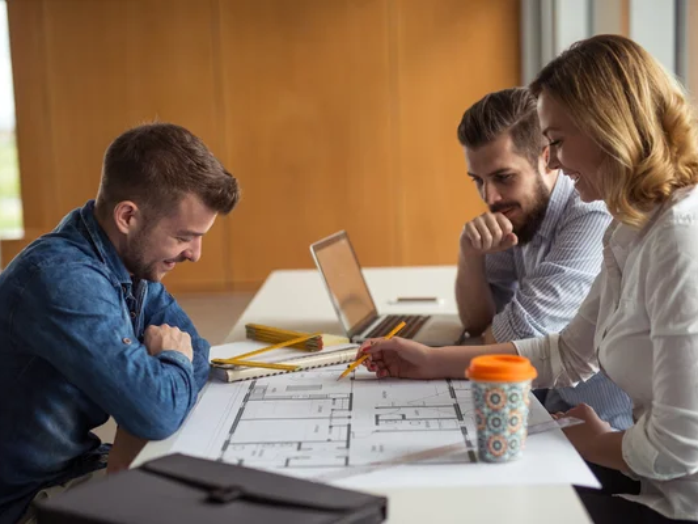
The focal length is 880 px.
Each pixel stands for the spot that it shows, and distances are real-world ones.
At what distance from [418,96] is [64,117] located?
7.70ft

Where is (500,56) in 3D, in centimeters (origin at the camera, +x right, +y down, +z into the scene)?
(99, -133, 569)

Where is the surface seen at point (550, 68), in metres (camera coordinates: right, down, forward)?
(0.33, -0.32, 1.43)

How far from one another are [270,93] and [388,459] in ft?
16.0

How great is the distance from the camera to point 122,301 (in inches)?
61.7

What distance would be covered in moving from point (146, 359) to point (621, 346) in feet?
2.44

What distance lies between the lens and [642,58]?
4.39 ft

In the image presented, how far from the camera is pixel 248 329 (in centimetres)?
202

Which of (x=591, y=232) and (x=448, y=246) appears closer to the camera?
(x=591, y=232)

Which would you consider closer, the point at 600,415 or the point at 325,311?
the point at 600,415

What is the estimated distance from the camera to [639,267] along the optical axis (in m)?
1.31

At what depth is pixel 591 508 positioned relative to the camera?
52.7 inches

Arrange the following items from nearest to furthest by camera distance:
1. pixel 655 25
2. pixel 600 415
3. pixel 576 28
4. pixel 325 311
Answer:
pixel 600 415 < pixel 325 311 < pixel 655 25 < pixel 576 28

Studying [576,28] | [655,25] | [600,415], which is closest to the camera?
[600,415]

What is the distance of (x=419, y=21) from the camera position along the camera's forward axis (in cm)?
569

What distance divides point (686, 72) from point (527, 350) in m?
1.82

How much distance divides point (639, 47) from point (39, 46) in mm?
5186

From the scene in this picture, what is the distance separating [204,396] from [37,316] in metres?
0.31

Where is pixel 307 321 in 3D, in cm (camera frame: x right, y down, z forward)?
(-11, 16, 231)

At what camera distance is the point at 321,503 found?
924mm

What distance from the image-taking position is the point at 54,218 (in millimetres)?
5960

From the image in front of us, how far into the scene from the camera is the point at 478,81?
5723 mm

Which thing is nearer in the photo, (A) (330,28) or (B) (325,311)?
(B) (325,311)
